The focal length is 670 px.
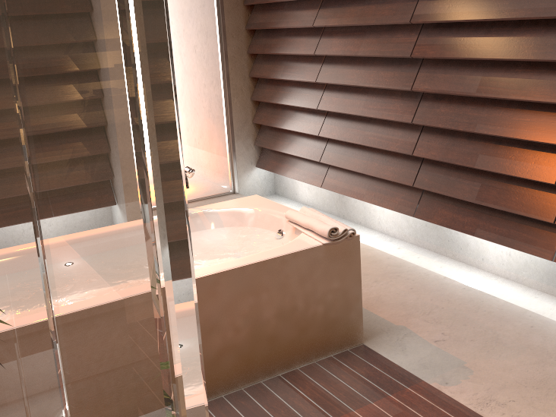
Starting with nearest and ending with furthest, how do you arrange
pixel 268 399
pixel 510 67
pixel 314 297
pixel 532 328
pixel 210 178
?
pixel 268 399, pixel 314 297, pixel 532 328, pixel 510 67, pixel 210 178

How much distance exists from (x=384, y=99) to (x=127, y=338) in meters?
3.93

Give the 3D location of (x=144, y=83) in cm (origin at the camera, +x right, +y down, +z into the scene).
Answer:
(-6, -6, 32)

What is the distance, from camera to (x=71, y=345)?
1.08ft

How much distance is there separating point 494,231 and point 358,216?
1.41 metres

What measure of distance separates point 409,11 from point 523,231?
137 centimetres

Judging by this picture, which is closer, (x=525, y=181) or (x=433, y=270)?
(x=525, y=181)

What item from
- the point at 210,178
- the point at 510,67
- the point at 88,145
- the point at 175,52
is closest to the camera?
the point at 88,145

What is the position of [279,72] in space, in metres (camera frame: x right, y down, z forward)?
(0.01, -1.03, 5.07)

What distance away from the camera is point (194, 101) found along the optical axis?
5.30 m

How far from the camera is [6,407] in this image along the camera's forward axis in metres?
0.32

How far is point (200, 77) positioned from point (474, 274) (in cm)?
267

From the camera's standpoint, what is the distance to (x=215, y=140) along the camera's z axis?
546 centimetres

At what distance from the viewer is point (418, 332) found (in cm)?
303

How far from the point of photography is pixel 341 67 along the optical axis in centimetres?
444

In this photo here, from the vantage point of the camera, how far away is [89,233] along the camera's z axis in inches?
12.6

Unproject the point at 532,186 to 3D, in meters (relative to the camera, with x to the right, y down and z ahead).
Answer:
(1.26, -0.11, 3.31)

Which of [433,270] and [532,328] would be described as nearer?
[532,328]

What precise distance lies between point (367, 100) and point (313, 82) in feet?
1.85

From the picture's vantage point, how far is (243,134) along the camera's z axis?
5.55 meters

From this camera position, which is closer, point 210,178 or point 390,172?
point 390,172

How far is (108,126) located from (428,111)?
363 centimetres

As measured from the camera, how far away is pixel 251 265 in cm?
259
